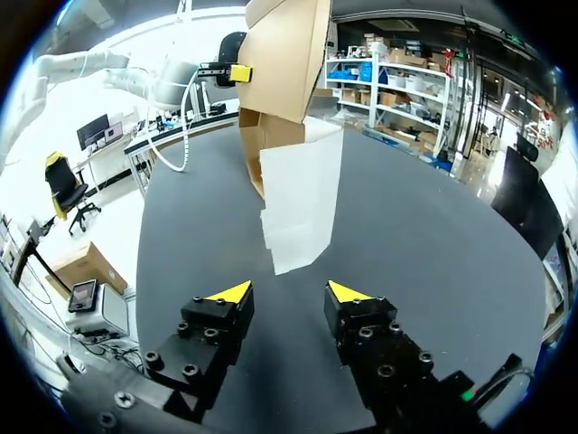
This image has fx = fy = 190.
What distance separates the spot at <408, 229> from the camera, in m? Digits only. 0.240
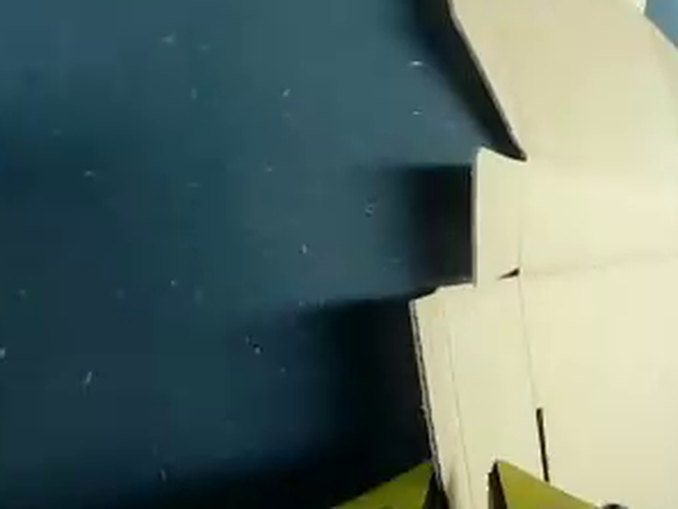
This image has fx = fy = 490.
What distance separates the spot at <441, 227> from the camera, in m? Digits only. 0.138
